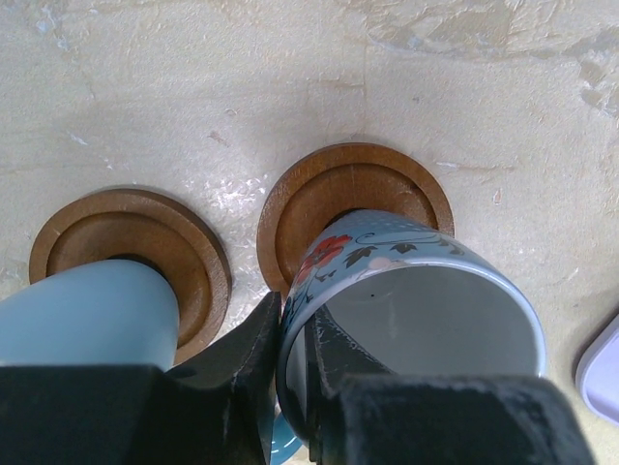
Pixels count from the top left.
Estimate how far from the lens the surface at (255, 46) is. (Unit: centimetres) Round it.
18 centimetres
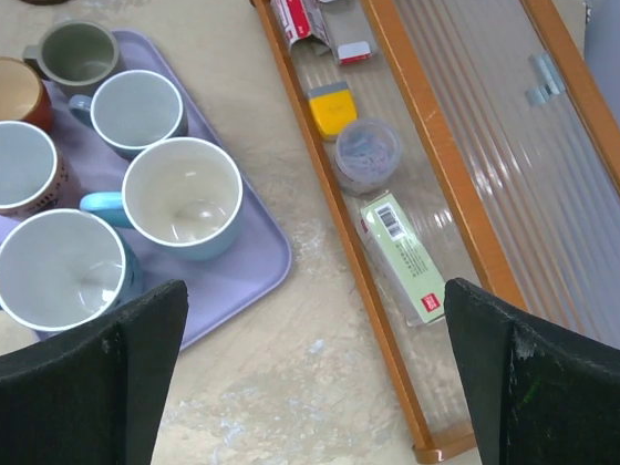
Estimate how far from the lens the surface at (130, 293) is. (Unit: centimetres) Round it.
31 centimetres
